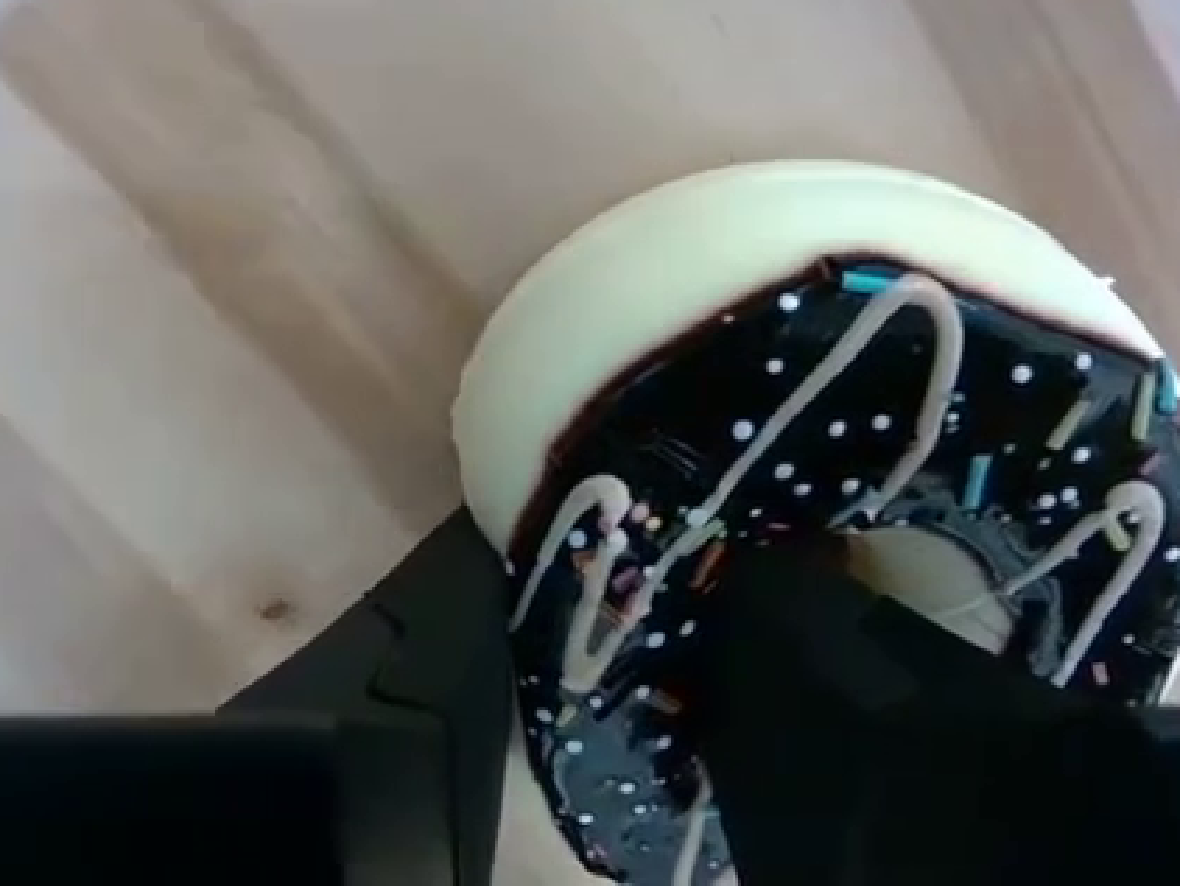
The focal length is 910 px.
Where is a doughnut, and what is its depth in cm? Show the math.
Pixel: (812, 353)
Edge pixels: (513, 606), (1154, 342)
Size in pixels = √((1154 - 513)² + (606 - 342)²) = 693 px
True size ≈ 6.1 cm
Distance from the camera = focal length · true size / size in pixels = 910 · 6.1 / 693 = 8.0 cm
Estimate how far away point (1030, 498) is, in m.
0.081
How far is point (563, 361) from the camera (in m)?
0.081
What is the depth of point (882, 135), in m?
0.098
